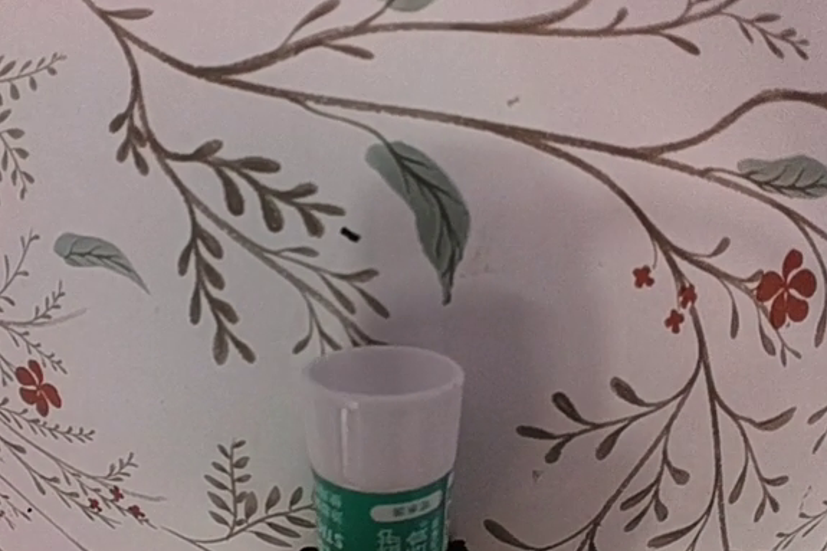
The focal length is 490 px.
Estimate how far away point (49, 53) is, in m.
0.077
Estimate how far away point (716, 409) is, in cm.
8.0
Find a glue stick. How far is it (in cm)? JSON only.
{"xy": [384, 402], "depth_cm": 6.2}
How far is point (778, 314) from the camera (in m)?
0.074
